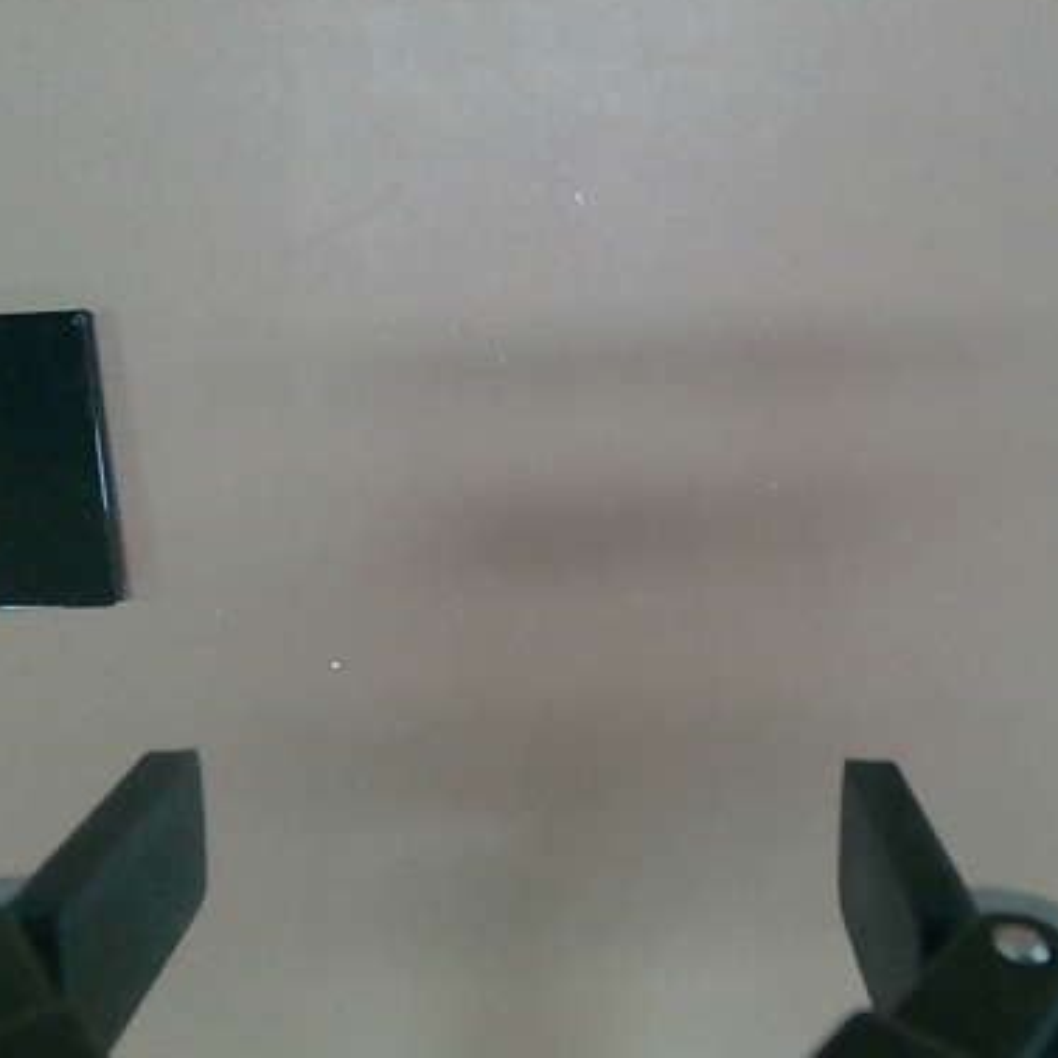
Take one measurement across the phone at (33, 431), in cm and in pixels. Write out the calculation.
True size ≈ 15.6 cm
Edges: (18, 311), (55, 607)
Apparent size = √((55 - 18)² + (607 - 311)²) = 298 px
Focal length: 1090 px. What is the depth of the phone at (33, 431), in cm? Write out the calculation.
Distance = focal length · true size / apparent size = 1090 · 15.6 / 298 = 57.1 cm
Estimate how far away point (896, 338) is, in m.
0.55
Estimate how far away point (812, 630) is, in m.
0.58
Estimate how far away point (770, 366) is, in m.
0.56
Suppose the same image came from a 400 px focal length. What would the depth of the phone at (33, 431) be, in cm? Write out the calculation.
Distance = focal length · true size / apparent size = 400 · 15.6 / 298 = 20.9 cm
